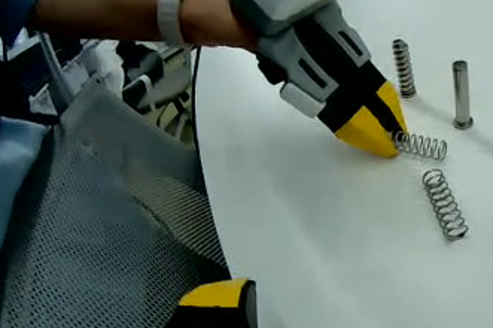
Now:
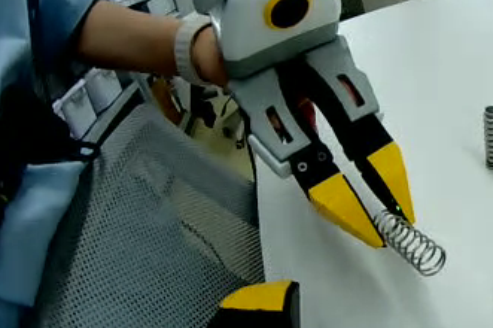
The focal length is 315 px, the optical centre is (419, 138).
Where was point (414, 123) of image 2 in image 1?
hidden
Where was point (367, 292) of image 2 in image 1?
[306, 209]
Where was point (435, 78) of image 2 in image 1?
hidden
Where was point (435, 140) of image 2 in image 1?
hidden
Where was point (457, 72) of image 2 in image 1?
[373, 34]
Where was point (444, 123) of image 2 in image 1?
hidden
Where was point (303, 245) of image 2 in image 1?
[245, 185]
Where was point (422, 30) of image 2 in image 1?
hidden
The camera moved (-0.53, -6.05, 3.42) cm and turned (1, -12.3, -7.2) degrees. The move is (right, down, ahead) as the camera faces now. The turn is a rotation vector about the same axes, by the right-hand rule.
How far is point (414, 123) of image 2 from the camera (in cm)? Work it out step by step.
Match in image 1: hidden, so can't triangulate
Depth by eye ≈ 35.8 cm
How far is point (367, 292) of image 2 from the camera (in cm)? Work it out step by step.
Match in image 1: (306, 209)
Lens distortion: too large to triangulate
Depth by eye ≈ 20.5 cm
